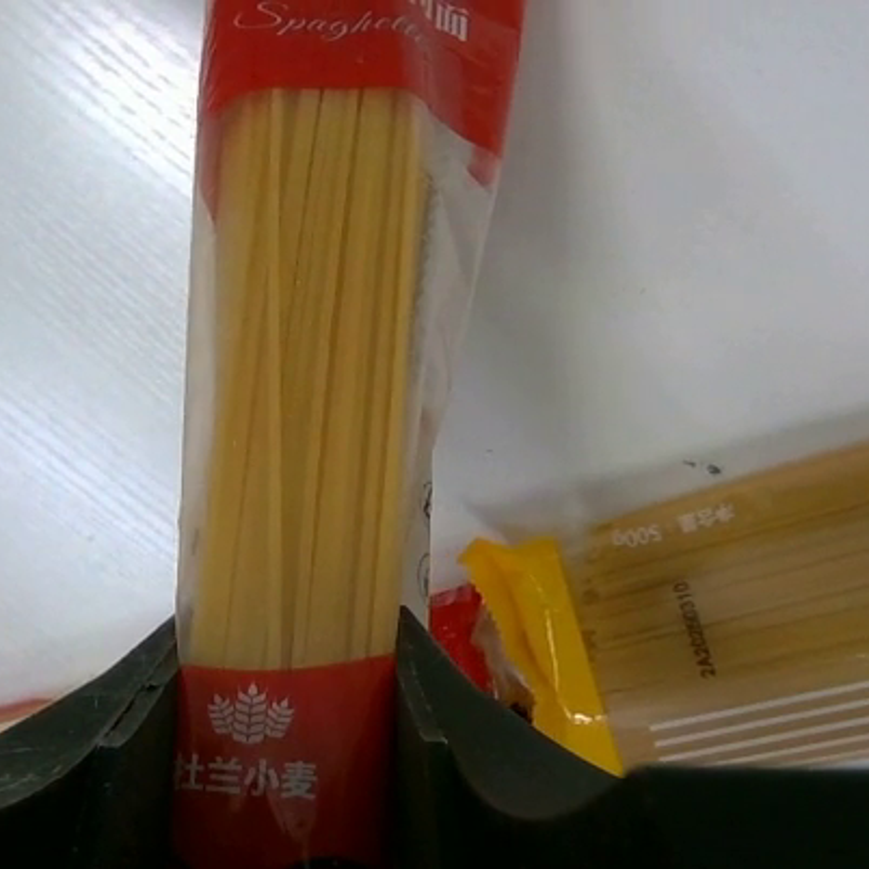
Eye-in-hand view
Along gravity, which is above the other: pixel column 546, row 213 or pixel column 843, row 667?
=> Pixel column 843, row 667
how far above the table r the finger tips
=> 0.122 m
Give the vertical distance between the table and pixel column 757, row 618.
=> 0.021 m
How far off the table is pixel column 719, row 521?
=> 0.015 m
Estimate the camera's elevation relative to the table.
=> 0.259 m
